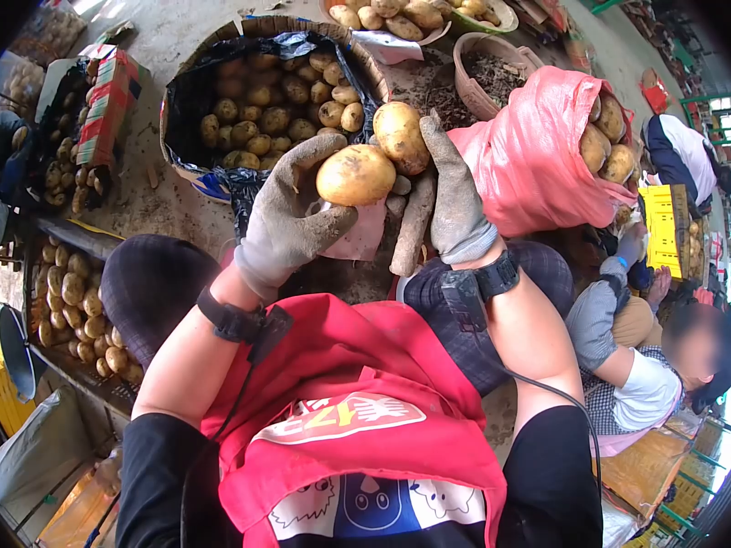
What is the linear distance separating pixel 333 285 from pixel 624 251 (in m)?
0.782

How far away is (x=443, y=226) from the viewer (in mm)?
271

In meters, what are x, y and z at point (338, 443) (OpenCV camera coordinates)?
(-0.024, 0.153, 0.221)

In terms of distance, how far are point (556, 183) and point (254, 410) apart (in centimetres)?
58.5

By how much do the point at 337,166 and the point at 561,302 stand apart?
1.070ft

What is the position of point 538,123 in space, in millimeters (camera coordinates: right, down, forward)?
(277, -247, 341)

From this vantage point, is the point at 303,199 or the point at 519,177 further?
the point at 519,177

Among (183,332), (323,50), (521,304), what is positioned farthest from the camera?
(323,50)

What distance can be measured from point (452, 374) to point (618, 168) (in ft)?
1.494

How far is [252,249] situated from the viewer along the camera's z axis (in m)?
0.249

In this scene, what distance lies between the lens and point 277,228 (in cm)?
24.3

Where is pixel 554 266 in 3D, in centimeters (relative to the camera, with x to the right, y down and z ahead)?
(25.3, -1.4, 31.5)

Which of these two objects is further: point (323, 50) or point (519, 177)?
point (323, 50)

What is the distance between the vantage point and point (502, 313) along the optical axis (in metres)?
0.281

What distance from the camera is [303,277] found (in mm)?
683

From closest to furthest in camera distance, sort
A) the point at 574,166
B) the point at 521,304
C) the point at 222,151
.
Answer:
the point at 521,304 < the point at 574,166 < the point at 222,151

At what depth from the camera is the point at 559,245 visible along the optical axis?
0.823m

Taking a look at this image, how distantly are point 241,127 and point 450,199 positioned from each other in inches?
21.89

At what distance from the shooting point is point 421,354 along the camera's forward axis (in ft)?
1.328

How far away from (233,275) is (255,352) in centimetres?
9.8

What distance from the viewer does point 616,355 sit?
1.274 ft

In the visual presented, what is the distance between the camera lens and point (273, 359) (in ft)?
1.301

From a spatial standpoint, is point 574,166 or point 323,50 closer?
point 574,166
